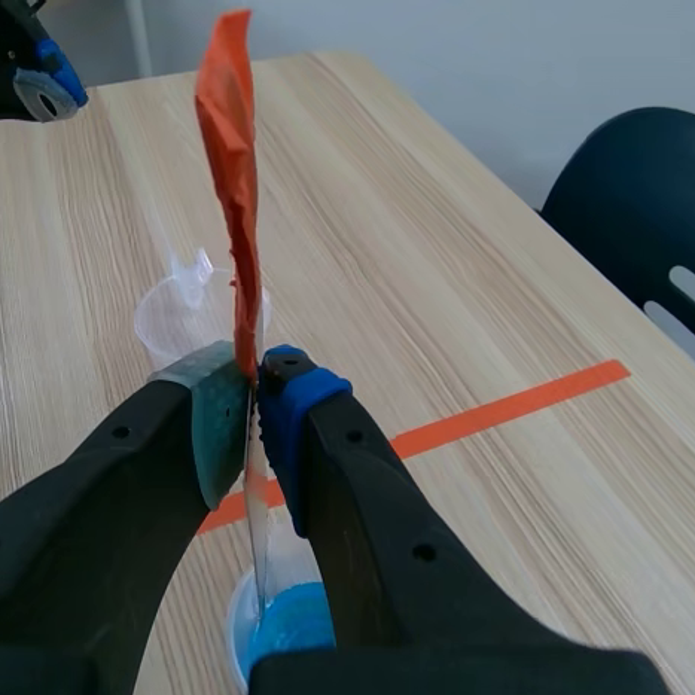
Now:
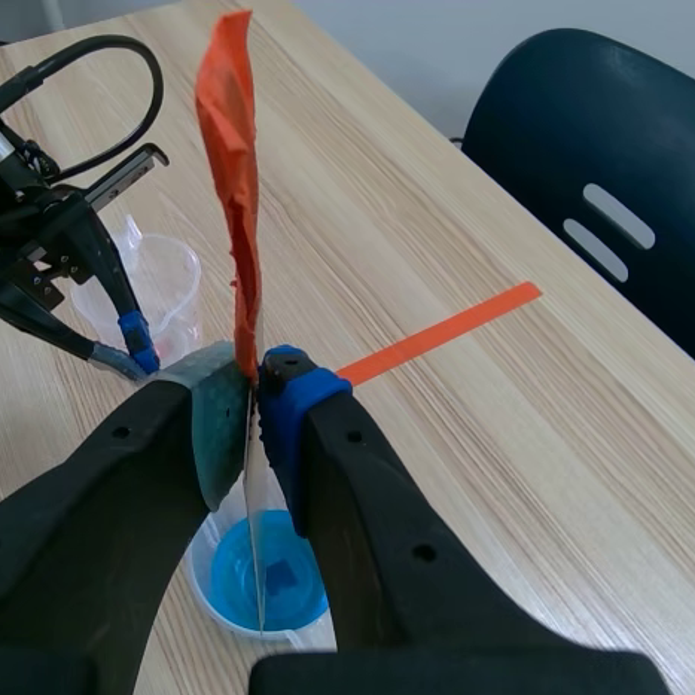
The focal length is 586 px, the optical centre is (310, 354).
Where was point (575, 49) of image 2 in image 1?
[668, 129]
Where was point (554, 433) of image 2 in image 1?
[644, 530]
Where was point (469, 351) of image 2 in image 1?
[548, 428]
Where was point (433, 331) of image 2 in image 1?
[509, 402]
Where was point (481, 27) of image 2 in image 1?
[563, 106]
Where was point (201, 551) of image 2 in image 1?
[238, 618]
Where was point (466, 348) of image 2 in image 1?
[545, 425]
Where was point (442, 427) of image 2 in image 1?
[516, 509]
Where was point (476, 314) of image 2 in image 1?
[557, 389]
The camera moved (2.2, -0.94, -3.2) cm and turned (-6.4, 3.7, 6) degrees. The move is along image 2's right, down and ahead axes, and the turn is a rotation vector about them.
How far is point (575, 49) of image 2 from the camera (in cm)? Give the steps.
Match in image 1: (668, 129)
Lens distortion: too large to triangulate
Depth by eye ≈ 67.2 cm
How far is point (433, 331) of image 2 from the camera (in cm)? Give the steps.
Match in image 1: (509, 402)
Lens distortion: small
Corrected for the turn = (509, 402) rotated by (6.4, -3.7, -6) degrees = (468, 318)
Parallax in x = 468 - 433 = 35 px
Pixels from centre = 468 - 310 = 158 px
Depth = (focal length * move right - pixels from centre * move ahead) / parallax = (586 * 2.2 - 158 * (-3.2)) / 35 = (1289.2 - (-505.6)) / 35 = 1794.8 / 35 = 51.3 cm
